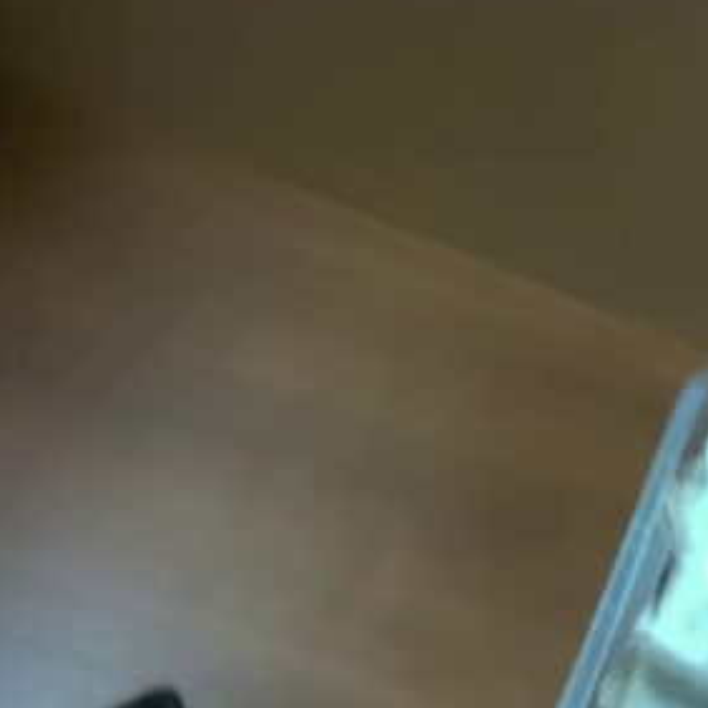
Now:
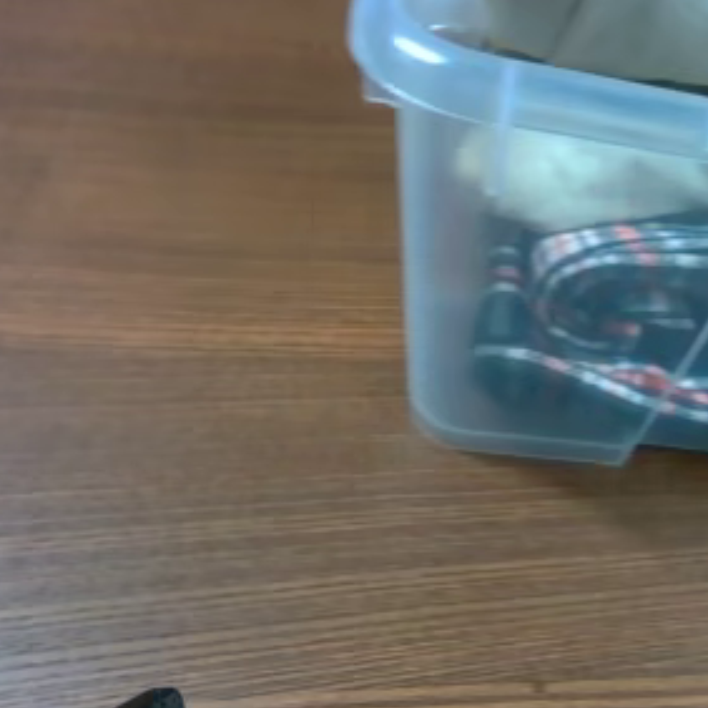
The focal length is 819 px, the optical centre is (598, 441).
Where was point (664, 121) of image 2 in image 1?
out of view
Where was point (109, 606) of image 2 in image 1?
out of view
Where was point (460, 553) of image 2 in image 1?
out of view
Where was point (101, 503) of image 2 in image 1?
out of view
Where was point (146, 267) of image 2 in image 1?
[407, 650]
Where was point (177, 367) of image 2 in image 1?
out of view
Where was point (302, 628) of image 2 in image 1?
out of view
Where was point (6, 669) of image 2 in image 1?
out of view
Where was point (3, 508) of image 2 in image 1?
out of view
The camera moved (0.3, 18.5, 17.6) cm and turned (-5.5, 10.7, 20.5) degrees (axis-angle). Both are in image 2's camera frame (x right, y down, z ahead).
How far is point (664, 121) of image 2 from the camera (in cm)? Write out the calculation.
Match in image 1: out of view, so can't triangulate
Depth by eye ≈ 16.2 cm
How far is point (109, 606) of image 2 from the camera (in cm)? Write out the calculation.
Match in image 1: out of view, so can't triangulate
Depth by eye ≈ 21.0 cm
